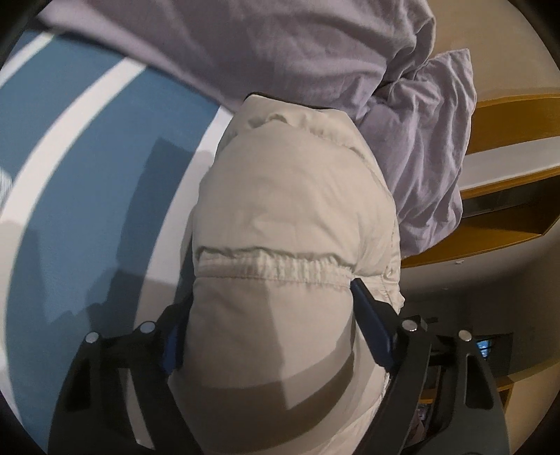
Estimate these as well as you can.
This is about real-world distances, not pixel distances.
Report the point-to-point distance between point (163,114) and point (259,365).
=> 21.1cm
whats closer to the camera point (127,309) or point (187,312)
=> point (187,312)
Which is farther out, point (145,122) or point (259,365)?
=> point (145,122)
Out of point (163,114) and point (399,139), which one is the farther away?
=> point (399,139)
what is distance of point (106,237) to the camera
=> 11.6cm
